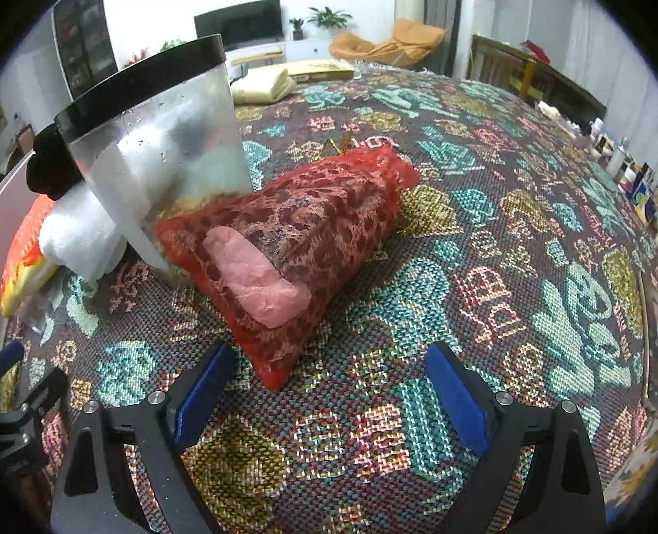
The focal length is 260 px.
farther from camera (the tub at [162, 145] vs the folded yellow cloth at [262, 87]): folded yellow cloth
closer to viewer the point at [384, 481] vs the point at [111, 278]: point at [384, 481]
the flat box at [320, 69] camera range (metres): 0.344
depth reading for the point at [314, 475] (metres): 0.080
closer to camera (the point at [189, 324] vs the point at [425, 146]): point at [189, 324]
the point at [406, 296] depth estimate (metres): 0.128
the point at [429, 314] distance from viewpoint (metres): 0.122
